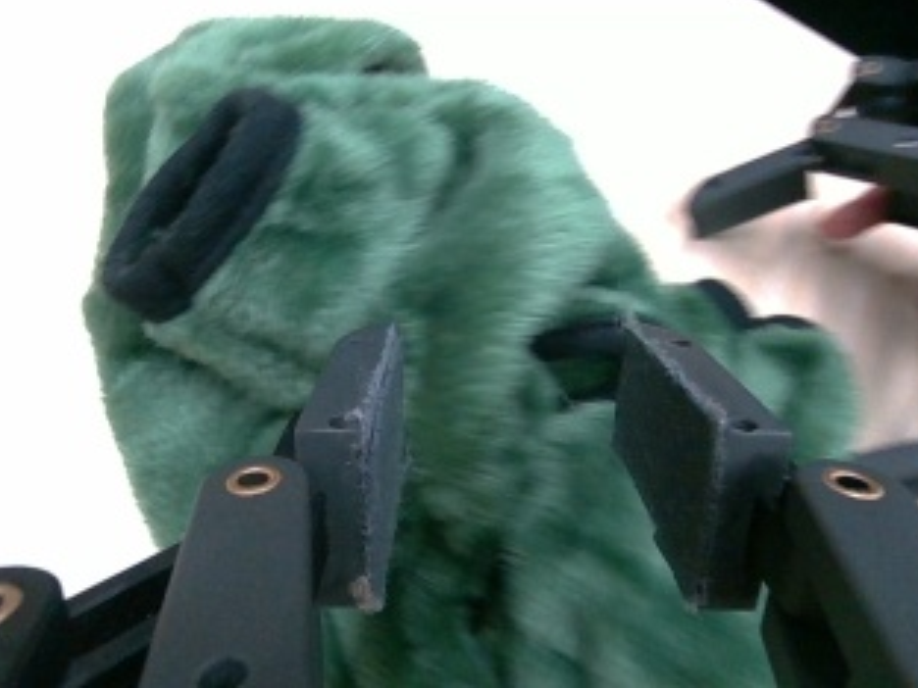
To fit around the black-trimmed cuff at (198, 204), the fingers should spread 1.7cm.
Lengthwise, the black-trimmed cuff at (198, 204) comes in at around 4.5cm.
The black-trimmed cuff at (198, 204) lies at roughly 11.2cm from the camera.
